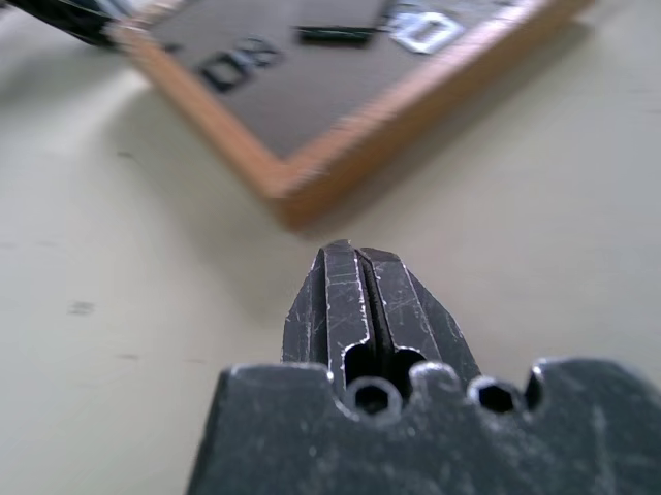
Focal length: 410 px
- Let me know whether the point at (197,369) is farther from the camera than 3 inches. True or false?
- True.
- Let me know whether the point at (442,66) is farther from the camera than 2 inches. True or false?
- True.
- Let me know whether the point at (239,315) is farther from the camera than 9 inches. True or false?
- False.
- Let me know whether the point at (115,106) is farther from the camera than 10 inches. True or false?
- False.
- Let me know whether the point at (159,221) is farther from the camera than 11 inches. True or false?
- False.
